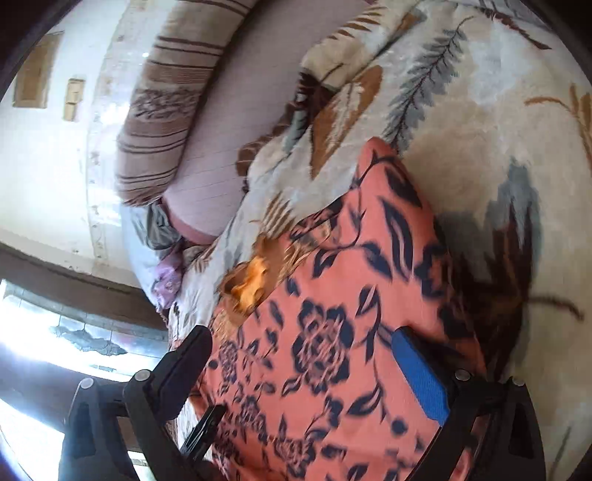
1. Distance of the spot at <479, 166> from the lens? Measure in cm.
9.4
2. Using depth, how far is the spot at <403, 145> from the spot at <479, 166>? Measure in cm.
6.9
3. What's the depth to the spot at <271, 186>? Measure in cm.
32.2
4. Looking at this photo, is the spot at <293, 74> or the spot at <483, 346> farther from where the picture was taken?
spot at <293, 74>
5. which one is more distant the spot at <331, 398> or the spot at <362, 132>
spot at <362, 132>
6. How far is the spot at <331, 398> located from the spot at <293, 74>? Measure in cm.
40.2
7. Distance between the spot at <362, 132> and the spot at <271, 186> please
Measure in cm.
16.6
8. Range to the spot at <403, 145>? Measure in cm.
14.9
